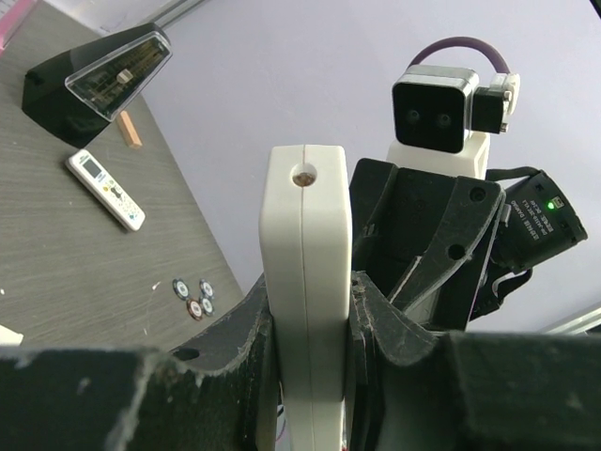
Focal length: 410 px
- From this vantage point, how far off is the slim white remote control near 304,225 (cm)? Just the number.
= 8.4
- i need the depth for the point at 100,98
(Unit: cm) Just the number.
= 58.1
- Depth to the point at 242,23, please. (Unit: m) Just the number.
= 0.926
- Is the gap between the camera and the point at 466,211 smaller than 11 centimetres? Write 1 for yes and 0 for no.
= 0
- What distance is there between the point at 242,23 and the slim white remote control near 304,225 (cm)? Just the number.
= 96.6
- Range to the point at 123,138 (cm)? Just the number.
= 76.1
